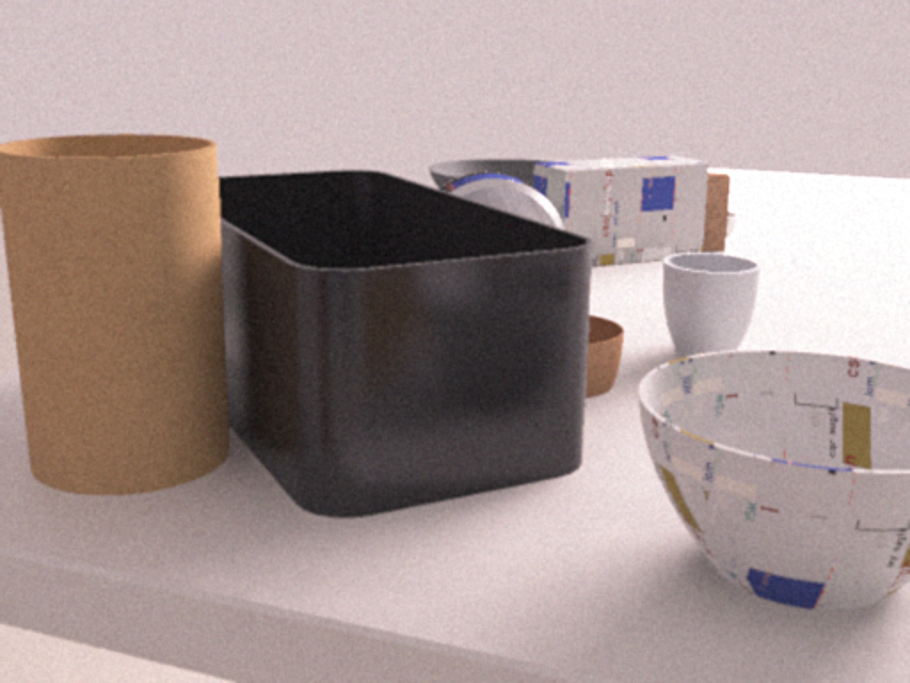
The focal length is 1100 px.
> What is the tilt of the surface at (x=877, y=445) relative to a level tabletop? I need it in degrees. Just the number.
64
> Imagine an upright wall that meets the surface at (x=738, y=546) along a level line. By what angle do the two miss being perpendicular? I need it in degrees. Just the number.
60
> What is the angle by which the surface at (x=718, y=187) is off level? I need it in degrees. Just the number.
90
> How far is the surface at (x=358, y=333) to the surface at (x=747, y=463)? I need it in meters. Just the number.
0.14
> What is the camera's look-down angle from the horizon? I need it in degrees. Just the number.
17
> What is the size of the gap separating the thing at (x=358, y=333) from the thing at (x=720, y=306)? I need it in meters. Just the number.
0.11
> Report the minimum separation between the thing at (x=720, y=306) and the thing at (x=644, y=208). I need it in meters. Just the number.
0.17
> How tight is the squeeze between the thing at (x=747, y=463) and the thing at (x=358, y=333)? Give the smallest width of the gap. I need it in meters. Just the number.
0.04
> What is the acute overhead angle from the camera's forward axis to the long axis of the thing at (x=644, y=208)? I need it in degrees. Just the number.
64
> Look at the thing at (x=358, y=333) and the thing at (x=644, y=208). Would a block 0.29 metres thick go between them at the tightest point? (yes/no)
No.
